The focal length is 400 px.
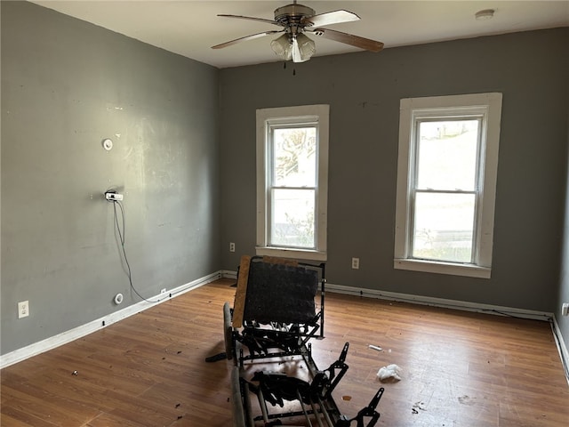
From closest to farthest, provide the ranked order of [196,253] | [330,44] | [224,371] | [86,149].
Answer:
[224,371], [86,149], [330,44], [196,253]

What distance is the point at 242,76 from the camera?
472 cm

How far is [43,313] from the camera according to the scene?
9.82 feet

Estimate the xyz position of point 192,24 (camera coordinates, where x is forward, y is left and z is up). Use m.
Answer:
(3.31, 0.76, 1.56)

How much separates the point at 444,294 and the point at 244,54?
318 cm

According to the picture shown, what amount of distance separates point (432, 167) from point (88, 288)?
3.34 metres

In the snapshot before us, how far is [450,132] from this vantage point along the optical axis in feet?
12.7

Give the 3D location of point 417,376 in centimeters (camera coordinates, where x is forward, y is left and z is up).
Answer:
(263, -87, -107)

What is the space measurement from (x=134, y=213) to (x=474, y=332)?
3.17 m

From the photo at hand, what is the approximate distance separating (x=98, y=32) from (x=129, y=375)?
2696 millimetres

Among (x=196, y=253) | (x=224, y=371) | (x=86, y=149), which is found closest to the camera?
(x=224, y=371)

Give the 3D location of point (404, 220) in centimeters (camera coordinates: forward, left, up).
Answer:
(408, -121, -7)

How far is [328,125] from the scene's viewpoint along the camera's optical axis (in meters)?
4.31

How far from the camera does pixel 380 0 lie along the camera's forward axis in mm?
2838

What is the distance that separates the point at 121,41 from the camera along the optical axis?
139 inches

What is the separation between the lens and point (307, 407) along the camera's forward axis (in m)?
2.22

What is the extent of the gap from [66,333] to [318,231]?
2.58 meters

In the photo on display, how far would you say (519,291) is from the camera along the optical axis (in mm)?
3699

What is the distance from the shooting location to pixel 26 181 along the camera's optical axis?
2830 millimetres

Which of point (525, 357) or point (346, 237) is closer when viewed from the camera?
point (525, 357)

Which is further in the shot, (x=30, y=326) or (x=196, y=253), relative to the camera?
(x=196, y=253)

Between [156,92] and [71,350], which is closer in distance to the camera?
[71,350]

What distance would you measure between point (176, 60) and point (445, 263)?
3.42 meters
